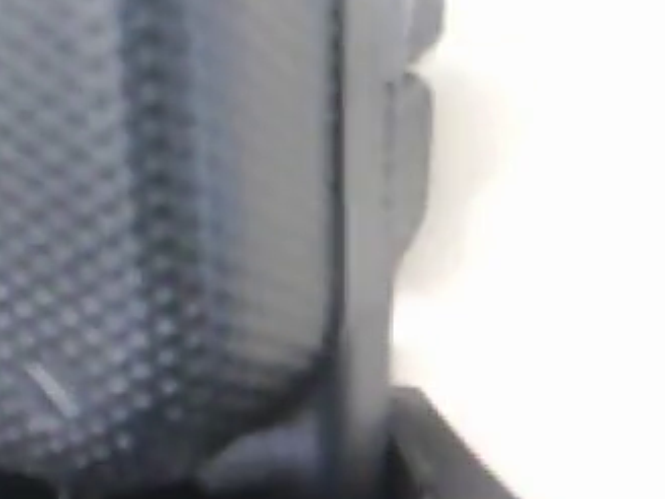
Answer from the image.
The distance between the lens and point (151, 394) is 77 millimeters.
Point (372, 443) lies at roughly 91 millimeters from the camera.
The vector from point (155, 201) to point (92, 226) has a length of 5 millimeters.
